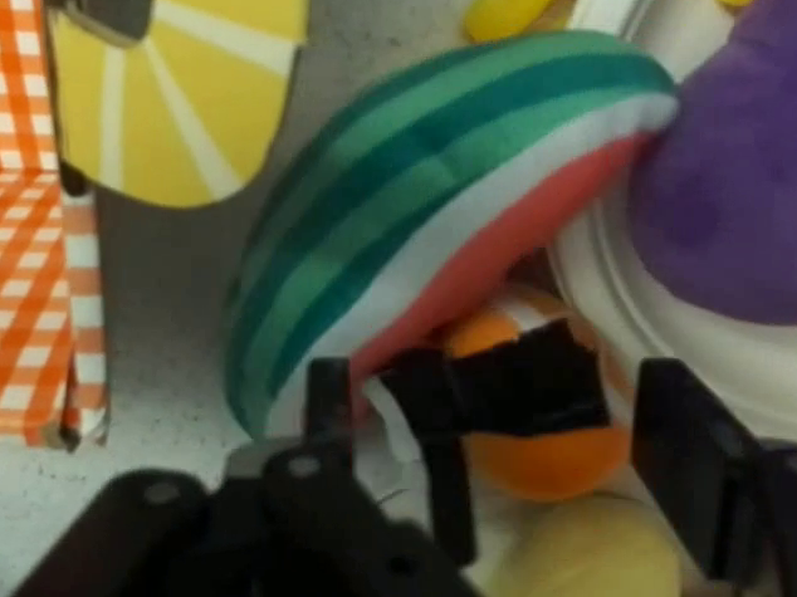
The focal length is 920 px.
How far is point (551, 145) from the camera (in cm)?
17.8
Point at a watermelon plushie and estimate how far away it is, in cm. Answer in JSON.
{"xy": [477, 148], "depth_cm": 17.6}
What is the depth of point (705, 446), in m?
0.141
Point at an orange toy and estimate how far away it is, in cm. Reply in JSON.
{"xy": [548, 469], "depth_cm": 21.6}
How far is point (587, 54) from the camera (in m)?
0.182
